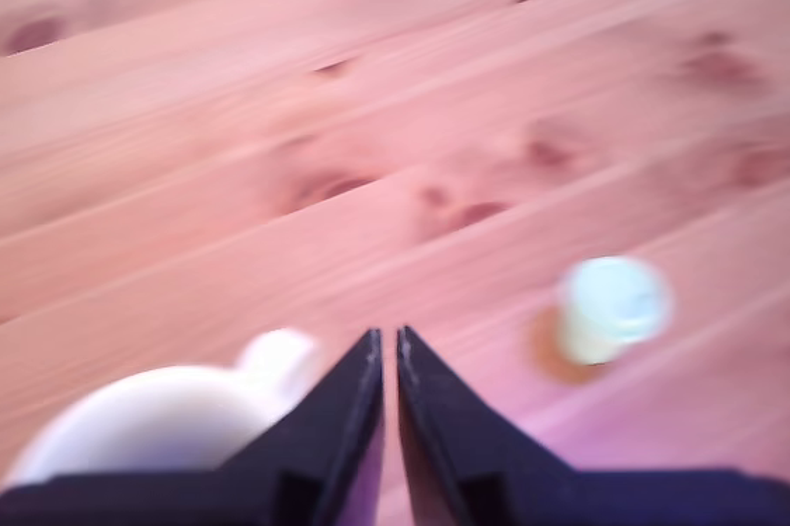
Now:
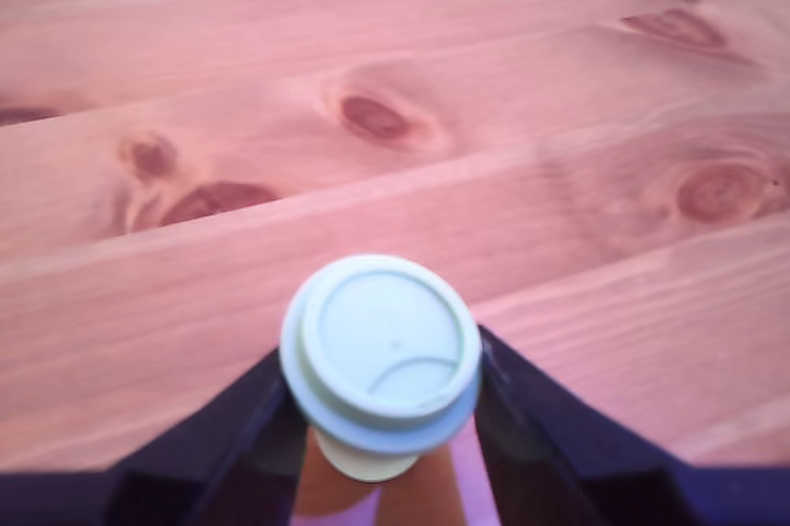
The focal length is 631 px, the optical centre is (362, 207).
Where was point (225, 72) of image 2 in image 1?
[453, 139]
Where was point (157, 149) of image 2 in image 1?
[436, 190]
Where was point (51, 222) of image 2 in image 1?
[400, 236]
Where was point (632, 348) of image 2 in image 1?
[721, 261]
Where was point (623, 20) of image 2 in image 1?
[681, 64]
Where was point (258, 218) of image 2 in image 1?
[503, 219]
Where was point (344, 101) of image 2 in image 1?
[528, 145]
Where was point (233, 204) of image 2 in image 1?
[487, 214]
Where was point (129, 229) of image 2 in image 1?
[436, 235]
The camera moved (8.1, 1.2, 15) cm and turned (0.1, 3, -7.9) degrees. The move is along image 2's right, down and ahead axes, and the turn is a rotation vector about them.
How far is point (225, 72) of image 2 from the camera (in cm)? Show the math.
Match in image 1: (453, 139)
Lens distortion: small
Corrected for the turn = (453, 139) rotated by (-0.1, -3, 7.9) degrees = (428, 151)
Shift in x = 428 - 225 = 203 px
Pixels from centre = 428 - 362 = 66 px
Depth = (focal length * move right - pixels from centre * move ahead) / shift = (631 * 8.1 - 66 * 15) / 203 = (5111.1 - 990) / 203 = 4121.1 / 203 = 20.3 cm
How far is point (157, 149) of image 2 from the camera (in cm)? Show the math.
Match in image 1: (436, 190)
Lens distortion: small
Corrected for the turn = (436, 190) rotated by (-0.1, -3, 7.9) degrees = (404, 199)
Shift in x = 404 - 157 = 247 px
Pixels from centre = 404 - 362 = 42 px
Depth = (focal length * move right - pixels from centre * move ahead) / shift = (631 * 8.1 - 42 * 15) / 247 = (5111.1 - 630) / 247 = 4481.1 / 247 = 18.1 cm
